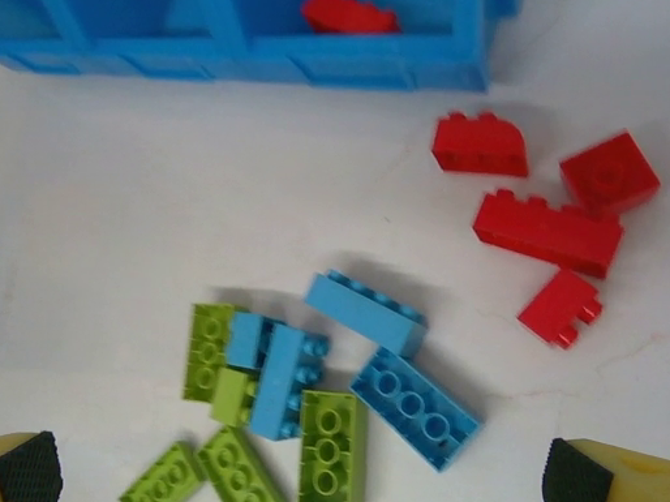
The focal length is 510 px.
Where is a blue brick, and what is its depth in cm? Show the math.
Pixel: (408, 400)
Edges: (368, 365), (460, 448)
Size in the image = √((460 − 368)² + (448 − 365)²) = 124 px
True size ≈ 6.2 cm
Depth = focal length × true size / size in the image = 510 × 6.2 / 124 = 25.5 cm
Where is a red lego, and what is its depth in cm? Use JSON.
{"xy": [567, 237], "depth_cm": 23.4}
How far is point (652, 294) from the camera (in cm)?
24.0
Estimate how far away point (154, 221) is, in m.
0.403
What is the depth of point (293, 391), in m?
0.289
